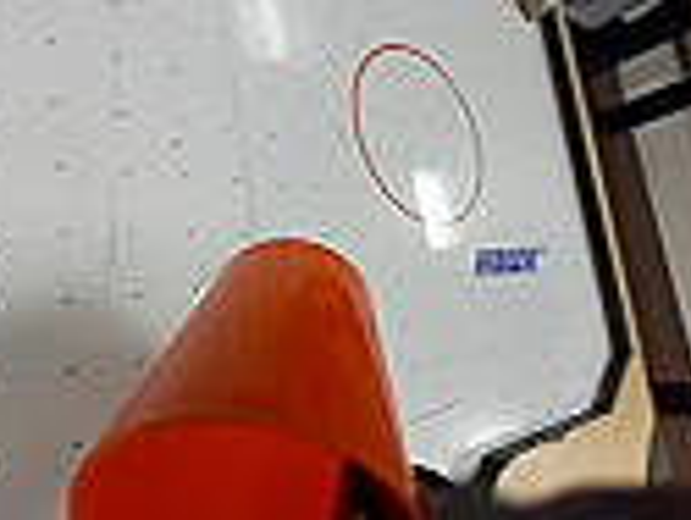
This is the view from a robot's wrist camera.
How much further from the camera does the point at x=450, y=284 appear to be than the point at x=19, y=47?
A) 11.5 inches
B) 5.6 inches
B

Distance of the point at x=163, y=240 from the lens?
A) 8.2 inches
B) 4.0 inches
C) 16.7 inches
A

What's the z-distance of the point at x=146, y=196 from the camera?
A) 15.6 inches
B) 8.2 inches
B

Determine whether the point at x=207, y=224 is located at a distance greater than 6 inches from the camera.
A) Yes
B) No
A

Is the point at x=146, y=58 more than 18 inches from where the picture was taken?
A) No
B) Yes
A

